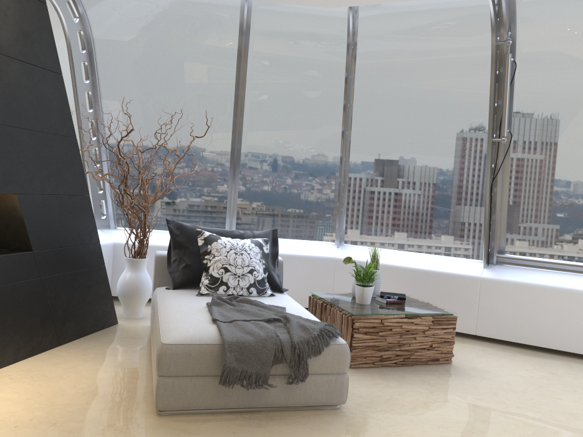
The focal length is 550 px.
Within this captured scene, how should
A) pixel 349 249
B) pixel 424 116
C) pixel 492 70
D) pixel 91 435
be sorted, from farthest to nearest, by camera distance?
1. pixel 349 249
2. pixel 424 116
3. pixel 492 70
4. pixel 91 435

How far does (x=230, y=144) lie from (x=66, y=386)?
3.33 meters

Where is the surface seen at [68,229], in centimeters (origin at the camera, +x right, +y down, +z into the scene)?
(-170, 9, 424)

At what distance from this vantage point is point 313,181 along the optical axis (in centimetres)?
634

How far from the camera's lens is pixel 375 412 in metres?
3.41

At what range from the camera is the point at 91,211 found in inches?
177

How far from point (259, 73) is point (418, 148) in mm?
1874

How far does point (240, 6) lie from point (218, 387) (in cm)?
380

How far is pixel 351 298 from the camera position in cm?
483

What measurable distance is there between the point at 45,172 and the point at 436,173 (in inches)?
149

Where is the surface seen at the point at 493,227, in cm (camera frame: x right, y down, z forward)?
(208, 10, 566)

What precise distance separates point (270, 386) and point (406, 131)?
11.6 feet

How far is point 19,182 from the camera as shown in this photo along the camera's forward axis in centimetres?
371

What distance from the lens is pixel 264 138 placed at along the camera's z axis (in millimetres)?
6139

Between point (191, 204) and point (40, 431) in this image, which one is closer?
point (40, 431)

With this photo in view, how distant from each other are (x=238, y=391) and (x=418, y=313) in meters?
1.79

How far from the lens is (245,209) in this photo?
6415mm

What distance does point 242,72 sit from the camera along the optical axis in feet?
19.2

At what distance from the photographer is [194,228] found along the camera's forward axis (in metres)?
4.76

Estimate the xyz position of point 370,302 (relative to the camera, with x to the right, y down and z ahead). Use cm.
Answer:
(66, 71, 466)

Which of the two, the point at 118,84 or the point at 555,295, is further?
the point at 118,84

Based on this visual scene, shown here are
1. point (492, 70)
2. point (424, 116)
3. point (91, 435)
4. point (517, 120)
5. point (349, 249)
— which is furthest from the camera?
point (349, 249)

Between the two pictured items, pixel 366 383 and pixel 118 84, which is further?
pixel 118 84
